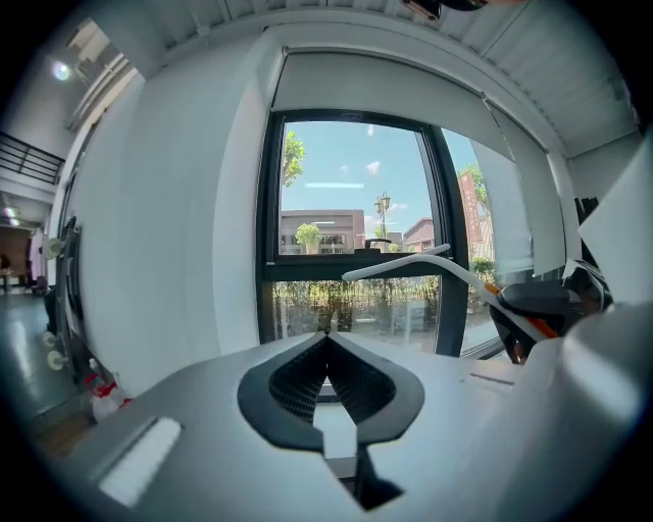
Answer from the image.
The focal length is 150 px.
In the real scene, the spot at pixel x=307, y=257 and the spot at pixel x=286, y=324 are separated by 32.4 cm, point to point.
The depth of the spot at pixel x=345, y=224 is 63.3 cm.
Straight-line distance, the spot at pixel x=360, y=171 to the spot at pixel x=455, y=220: 49.2 cm.
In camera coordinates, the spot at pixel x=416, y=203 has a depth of 64.7 cm.
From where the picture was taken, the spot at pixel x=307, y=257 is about 59.5 cm away.
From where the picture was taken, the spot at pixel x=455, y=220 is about 57.1 cm away.
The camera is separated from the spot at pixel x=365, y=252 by 62.4 cm.
